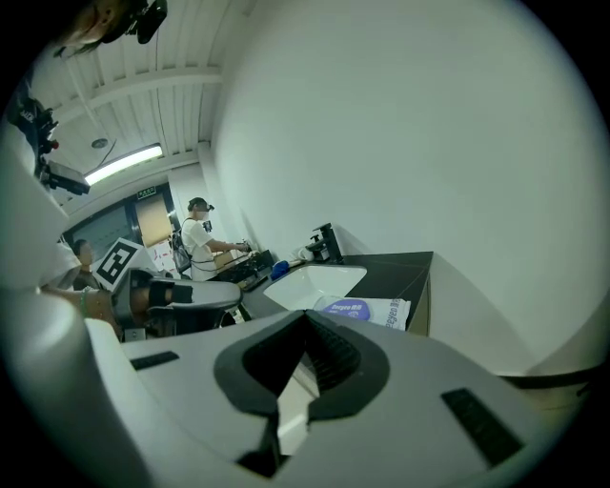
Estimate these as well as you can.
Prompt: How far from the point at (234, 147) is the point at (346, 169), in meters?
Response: 1.260 meters

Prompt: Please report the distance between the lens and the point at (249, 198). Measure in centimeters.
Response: 131.4 centimeters

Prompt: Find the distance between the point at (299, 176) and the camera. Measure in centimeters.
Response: 70.8 centimeters

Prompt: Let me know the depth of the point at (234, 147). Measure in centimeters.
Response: 117.8 centimeters

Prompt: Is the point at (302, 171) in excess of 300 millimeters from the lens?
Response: yes

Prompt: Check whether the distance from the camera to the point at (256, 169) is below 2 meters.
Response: yes

